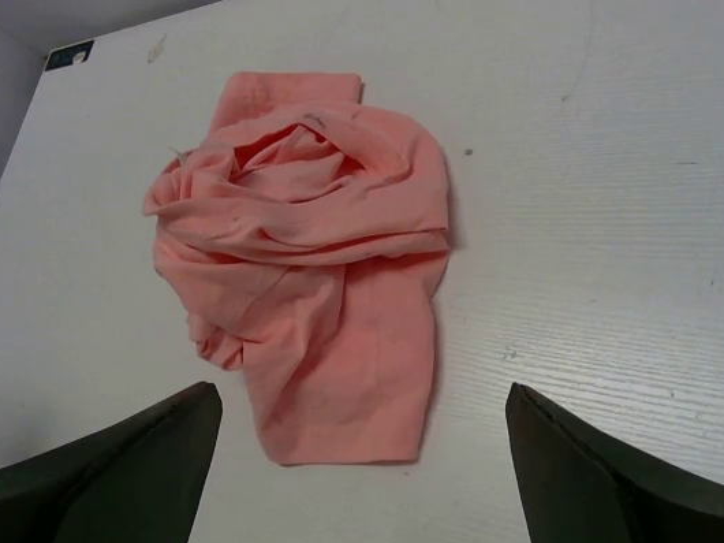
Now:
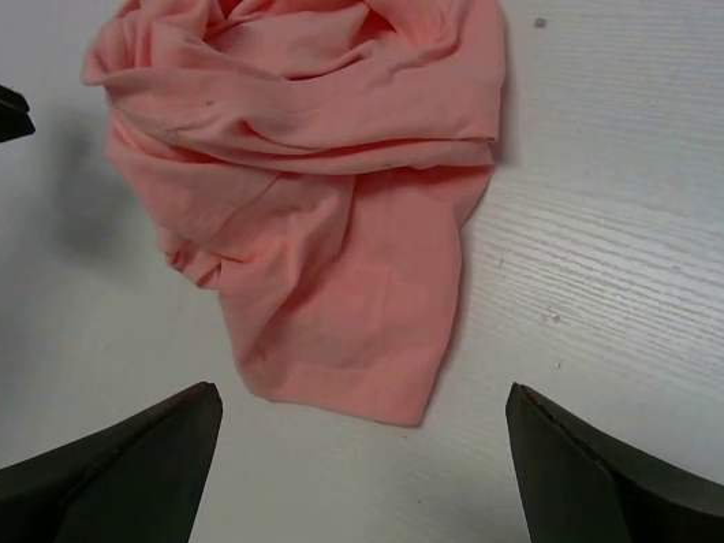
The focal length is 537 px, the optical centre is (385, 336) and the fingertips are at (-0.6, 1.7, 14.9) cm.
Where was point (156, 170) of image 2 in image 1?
[195, 272]
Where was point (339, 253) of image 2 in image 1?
[337, 330]
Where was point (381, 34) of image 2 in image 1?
[355, 172]
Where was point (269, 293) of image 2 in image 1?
[283, 363]
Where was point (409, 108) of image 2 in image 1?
[380, 213]
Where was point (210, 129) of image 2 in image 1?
[237, 236]
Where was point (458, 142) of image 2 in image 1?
[419, 234]
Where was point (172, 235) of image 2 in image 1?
[205, 323]
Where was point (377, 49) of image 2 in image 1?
[352, 180]
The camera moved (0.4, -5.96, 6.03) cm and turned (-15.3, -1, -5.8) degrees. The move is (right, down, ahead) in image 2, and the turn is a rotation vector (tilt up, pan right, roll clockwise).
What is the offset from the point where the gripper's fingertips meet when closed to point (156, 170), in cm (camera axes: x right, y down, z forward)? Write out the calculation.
Same point in image 1: (195, 272)
Lens distortion: small
Corrected for the turn = (195, 272) rotated by (15.3, 1, 5.8) degrees = (207, 99)
Parallax in y = 99 − 170 = -71 px
Pixels from centre = 99 − 336 = -237 px
Depth = (focal length × move down − pixels from centre × move ahead) ÷ parallax = (537 × (-5.96) − (-237) × 6.03) ÷ (-71) = (-3200.52 − (-1429.11)) ÷ (-71) = -1771.41 ÷ (-71) = 24.9 cm
Right of the camera = (x − centre x) × depth ÷ focal length = (156 − 385) × 24.9 ÷ 537 = -10.6 cm
Down from the camera = (y − centre y) × depth ÷ focal length = (170 − 336) × 24.9 ÷ 537 = -7.7 cm
From the fingertips = (right, down, depth) − fingertips = (-10.6, -7.7, 24.9) − (-0.6, 1.7, 14.9) = (-10.0, -9.4, 10.0) cm
Would closing now pinch that exact spot? no
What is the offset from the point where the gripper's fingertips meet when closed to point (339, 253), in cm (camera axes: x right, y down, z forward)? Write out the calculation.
Same point in image 1: (337, 330)
Lens distortion: small
Corrected for the turn = (337, 330) rotated by (15.3, 1, 5.8) degrees = (353, 178)
Parallax in y = 178 − 253 = -75 px
Pixels from centre = 178 − 336 = -158 px
Depth = (focal length × move down − pixels from centre × move ahead) ÷ parallax = (537 × (-5.96) − (-158) × 6.03) ÷ (-75) = (-3200.52 − (-952.74)) ÷ (-75) = -2247.78 ÷ (-75) = 30.0 cm
Right of the camera = (x − centre x) × depth ÷ focal length = (339 − 385) × 30.0 ÷ 537 = -2.6 cm
Down from the camera = (y − centre y) × depth ÷ focal length = (253 − 336) × 30.0 ÷ 537 = -4.6 cm
From the fingertips = (right, down, depth) − fingertips = (-2.6, -4.6, 30.0) − (-0.6, 1.7, 14.9) = (-2.0, -6.3, 15.1) cm
Would closing now pinch that exact spot? no
